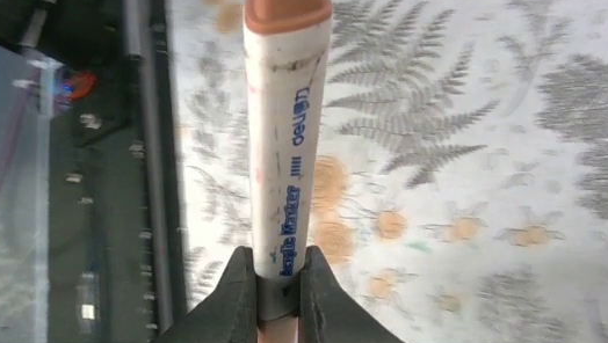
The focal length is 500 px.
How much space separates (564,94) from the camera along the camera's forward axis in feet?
0.934

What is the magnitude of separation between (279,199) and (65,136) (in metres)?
0.443

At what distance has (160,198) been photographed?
400 mm

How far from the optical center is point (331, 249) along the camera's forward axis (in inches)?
12.59

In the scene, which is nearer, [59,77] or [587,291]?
[587,291]

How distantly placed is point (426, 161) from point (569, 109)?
81 mm

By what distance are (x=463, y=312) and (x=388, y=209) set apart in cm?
7.4

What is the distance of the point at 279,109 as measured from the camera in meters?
0.081

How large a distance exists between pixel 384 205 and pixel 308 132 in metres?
0.232

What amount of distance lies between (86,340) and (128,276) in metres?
0.062

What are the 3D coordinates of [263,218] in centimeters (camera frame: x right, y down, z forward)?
(-0.8, 0.9, 10.0)

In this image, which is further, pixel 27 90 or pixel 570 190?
pixel 27 90

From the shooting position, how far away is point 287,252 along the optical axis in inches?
4.33

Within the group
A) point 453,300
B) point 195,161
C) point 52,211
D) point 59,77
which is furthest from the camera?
point 59,77

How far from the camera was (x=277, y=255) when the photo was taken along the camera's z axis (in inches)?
4.34

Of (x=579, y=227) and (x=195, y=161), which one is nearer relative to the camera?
(x=579, y=227)

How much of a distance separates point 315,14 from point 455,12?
284mm

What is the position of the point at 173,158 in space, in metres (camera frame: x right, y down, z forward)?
(-0.107, -0.011, 0.406)

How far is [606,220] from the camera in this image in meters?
0.257

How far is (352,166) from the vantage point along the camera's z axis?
0.331m

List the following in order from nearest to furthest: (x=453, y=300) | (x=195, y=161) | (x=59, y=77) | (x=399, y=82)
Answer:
(x=453, y=300), (x=399, y=82), (x=195, y=161), (x=59, y=77)

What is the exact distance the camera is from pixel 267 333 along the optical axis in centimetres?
12.5

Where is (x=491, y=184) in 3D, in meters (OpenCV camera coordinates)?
(0.105, 0.008, 0.288)
